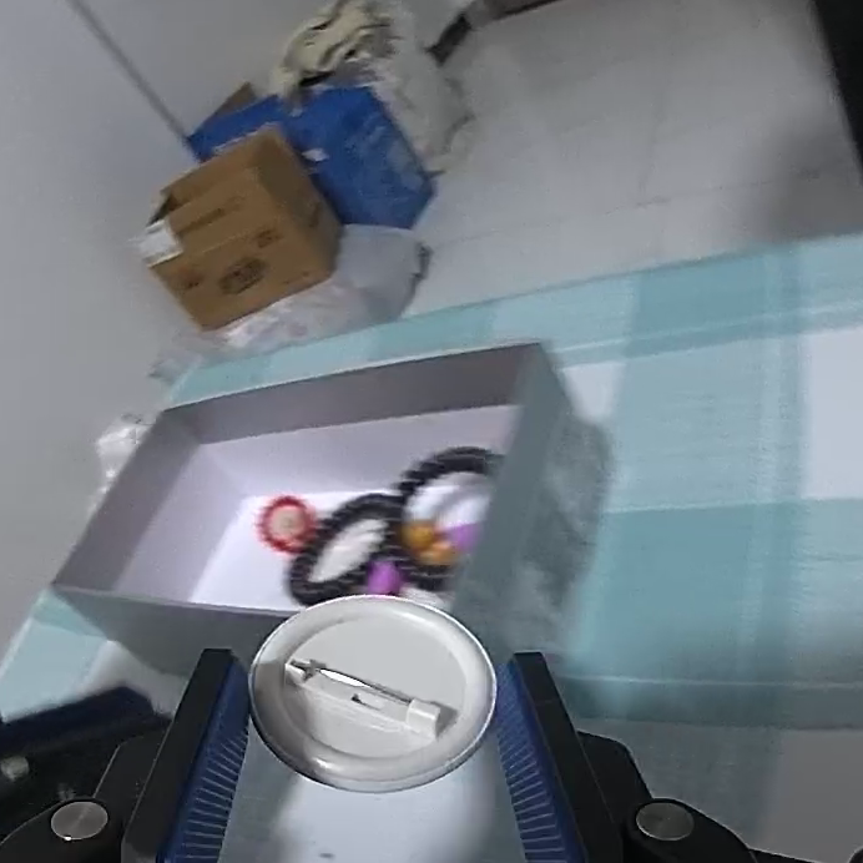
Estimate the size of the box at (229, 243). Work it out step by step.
Real size ≈ 29.5 cm
Edge pixels: (165, 286), (315, 187)
Size in the image = sqrt((315 - 165)^2 + (286 - 187)^2) = 180 px
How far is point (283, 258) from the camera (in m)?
1.17
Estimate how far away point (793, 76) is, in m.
1.13
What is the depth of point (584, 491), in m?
0.23
